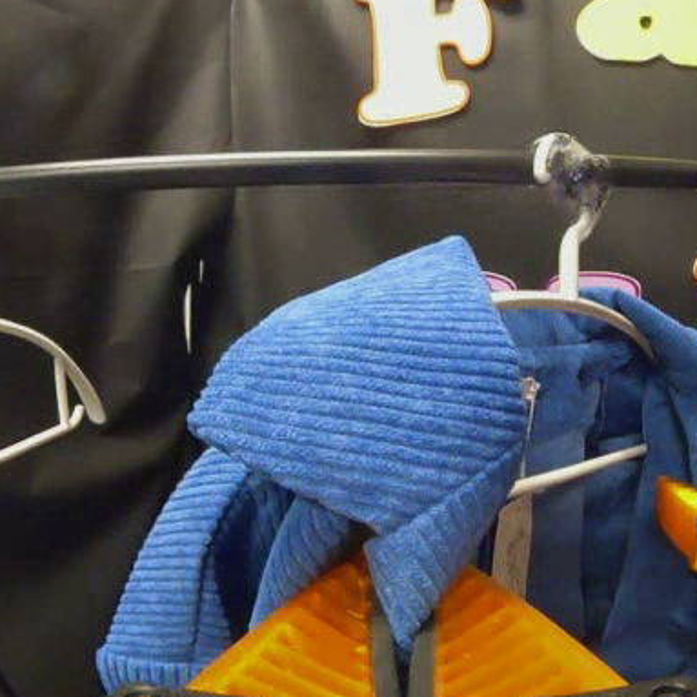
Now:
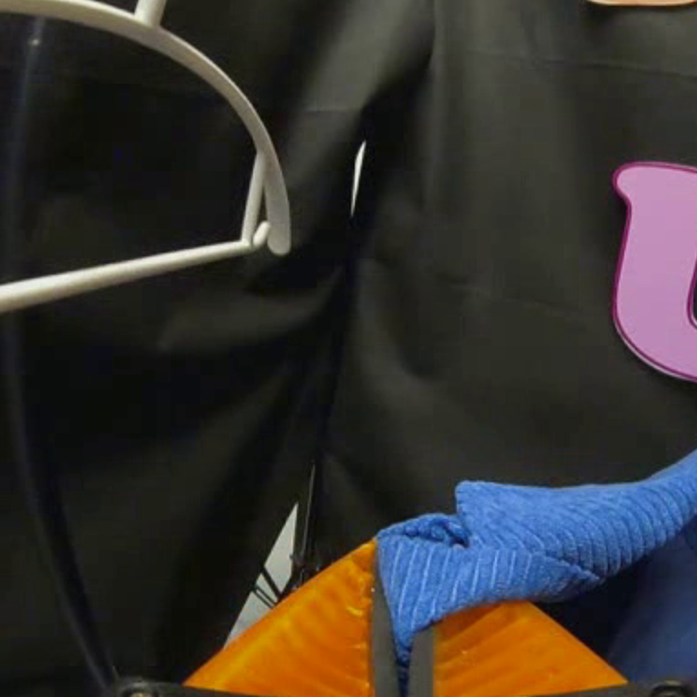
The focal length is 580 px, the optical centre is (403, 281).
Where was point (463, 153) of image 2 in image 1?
[273, 283]
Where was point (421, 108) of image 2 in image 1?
[232, 251]
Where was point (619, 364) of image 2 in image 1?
hidden
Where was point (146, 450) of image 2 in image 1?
[42, 577]
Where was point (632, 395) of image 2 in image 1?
hidden
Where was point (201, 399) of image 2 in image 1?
[79, 530]
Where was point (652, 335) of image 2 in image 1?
hidden
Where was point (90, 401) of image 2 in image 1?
out of view
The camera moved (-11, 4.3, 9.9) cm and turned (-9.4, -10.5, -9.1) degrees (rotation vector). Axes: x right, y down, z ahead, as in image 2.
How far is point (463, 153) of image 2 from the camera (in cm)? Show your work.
Match in image 1: (273, 283)
Lens distortion: too large to triangulate
Depth by eye: about 80.0 cm
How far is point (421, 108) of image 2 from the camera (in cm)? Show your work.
Match in image 1: (232, 251)
Lens distortion: too large to triangulate
Depth by eye: about 82.3 cm
